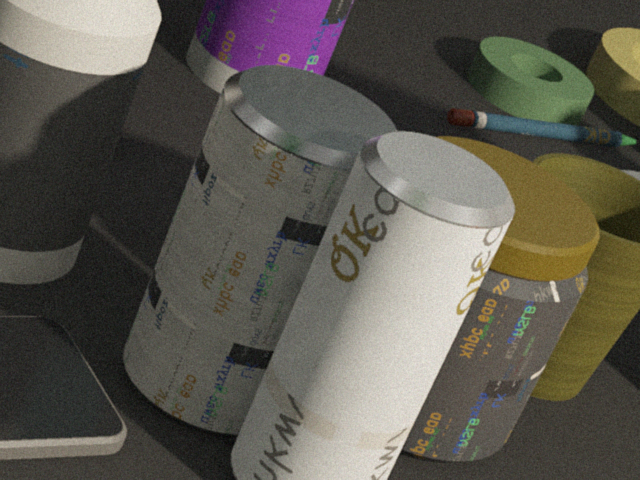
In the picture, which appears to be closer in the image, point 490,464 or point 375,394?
point 375,394

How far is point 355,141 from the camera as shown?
61.5 cm

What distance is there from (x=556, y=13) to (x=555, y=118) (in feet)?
0.651

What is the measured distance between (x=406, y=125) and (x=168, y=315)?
0.344m

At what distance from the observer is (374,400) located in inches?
23.42

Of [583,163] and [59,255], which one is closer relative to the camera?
[59,255]

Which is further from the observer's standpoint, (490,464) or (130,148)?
(130,148)

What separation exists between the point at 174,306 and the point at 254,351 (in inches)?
1.27

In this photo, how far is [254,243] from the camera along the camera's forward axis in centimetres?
61.6

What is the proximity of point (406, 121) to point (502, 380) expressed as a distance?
0.312 metres

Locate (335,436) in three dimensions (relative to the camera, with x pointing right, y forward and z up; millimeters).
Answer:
(5, 601, -64)

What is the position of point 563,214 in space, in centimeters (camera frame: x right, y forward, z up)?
(9.0, 68.0, 0.9)

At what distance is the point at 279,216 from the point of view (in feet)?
2.001

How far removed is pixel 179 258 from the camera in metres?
0.635

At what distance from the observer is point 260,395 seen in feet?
2.035

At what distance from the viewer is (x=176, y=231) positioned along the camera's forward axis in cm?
63.9

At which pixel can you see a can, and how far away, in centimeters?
(244, 241), 61.7 centimeters

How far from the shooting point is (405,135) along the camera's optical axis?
1.954 ft
